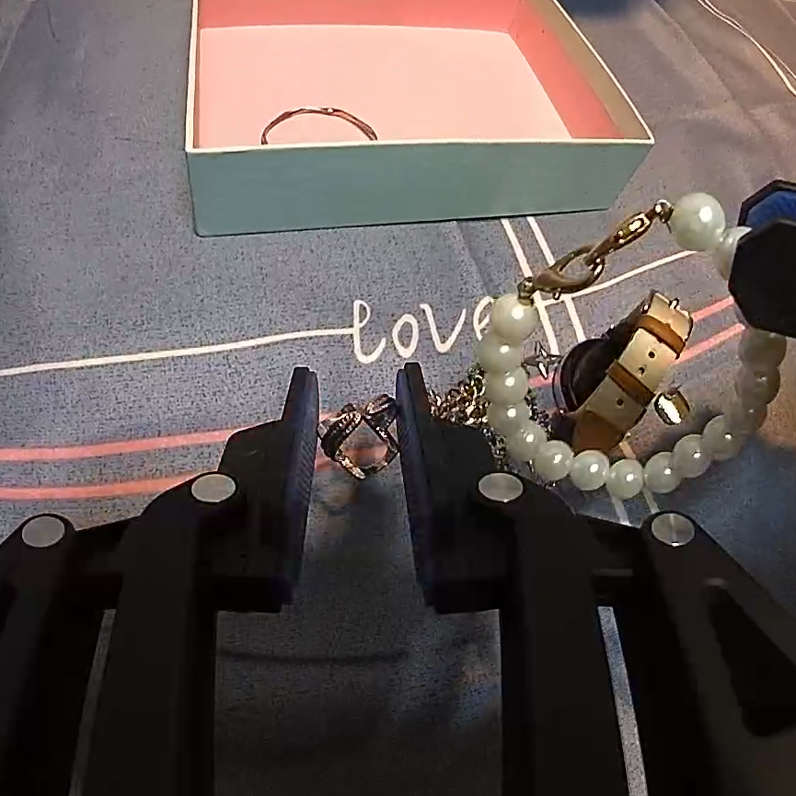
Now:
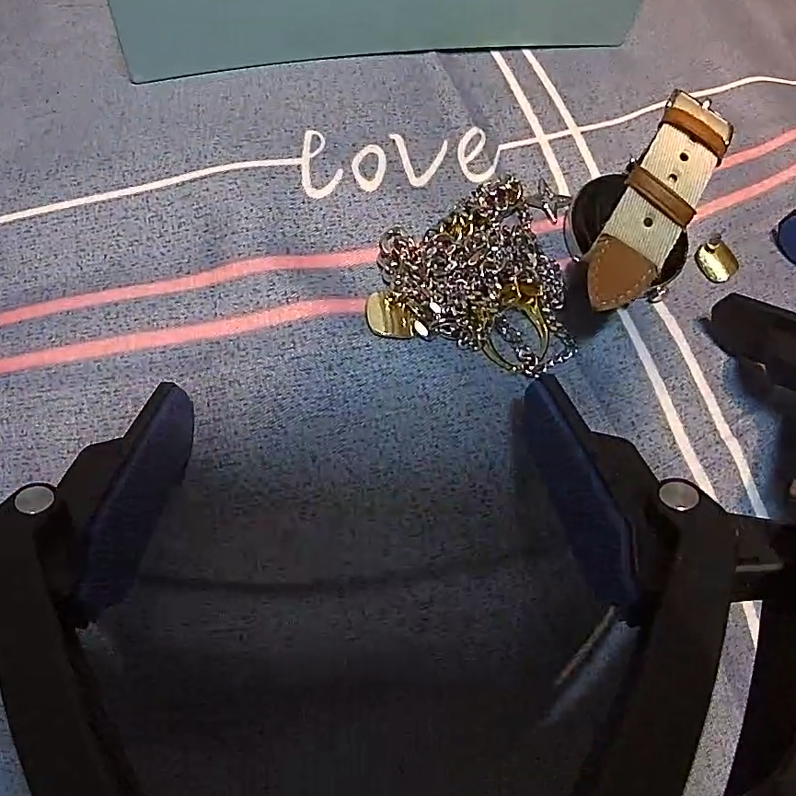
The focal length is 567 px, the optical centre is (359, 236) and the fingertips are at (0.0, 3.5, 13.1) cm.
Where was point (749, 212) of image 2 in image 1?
[703, 362]
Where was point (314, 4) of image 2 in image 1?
[364, 187]
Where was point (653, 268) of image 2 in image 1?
[622, 433]
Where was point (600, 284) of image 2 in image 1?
[582, 442]
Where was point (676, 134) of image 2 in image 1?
[647, 336]
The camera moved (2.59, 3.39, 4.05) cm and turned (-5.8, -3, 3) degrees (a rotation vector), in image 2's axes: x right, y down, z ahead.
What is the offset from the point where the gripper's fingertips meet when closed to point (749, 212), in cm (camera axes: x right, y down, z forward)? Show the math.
In image 1: (703, 362)
Lens distortion: too large to triangulate
Depth by eye: about 16.1 cm
Right of the camera: about 13.4 cm
Down from the camera: about -0.9 cm
Offset = (right, down, depth) - fingertips = (13.4, -0.9, 16.1) - (0.0, 3.5, 13.1) = (13.4, -4.4, 3.0) cm
Between the fingers? no
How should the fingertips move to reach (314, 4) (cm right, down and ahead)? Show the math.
In image 1: (364, 187)
Lens distortion: too large to triangulate
Depth by eye: about 16.9 cm
Right of the camera: about -1.4 cm
Down from the camera: about -7.4 cm
Offset = (right, down, depth) - fingertips = (-1.4, -7.4, 16.9) - (0.0, 3.5, 13.1) = (-1.4, -10.9, 3.8) cm
Between the fingers? no
